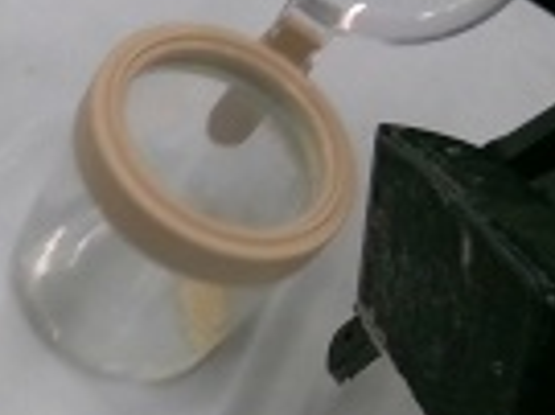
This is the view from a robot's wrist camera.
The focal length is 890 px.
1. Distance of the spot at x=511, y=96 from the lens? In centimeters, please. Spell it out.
Forty-eight centimetres.
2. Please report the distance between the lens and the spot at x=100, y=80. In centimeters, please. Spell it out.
Twenty-four centimetres.
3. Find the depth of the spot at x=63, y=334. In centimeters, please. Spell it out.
Twenty-nine centimetres.
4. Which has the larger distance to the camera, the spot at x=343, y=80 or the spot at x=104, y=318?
The spot at x=343, y=80.
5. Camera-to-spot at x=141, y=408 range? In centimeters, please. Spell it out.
Twenty-nine centimetres.
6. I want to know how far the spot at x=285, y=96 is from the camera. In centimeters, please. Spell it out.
Twenty-seven centimetres.
